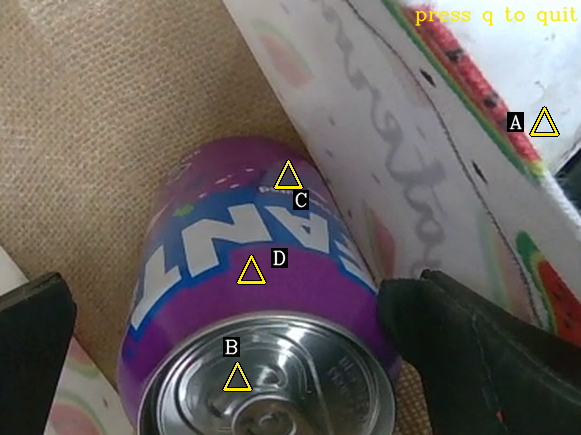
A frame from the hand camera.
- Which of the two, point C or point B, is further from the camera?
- point C
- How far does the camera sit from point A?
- 24.0 centimetres
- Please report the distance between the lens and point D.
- 12.7 centimetres
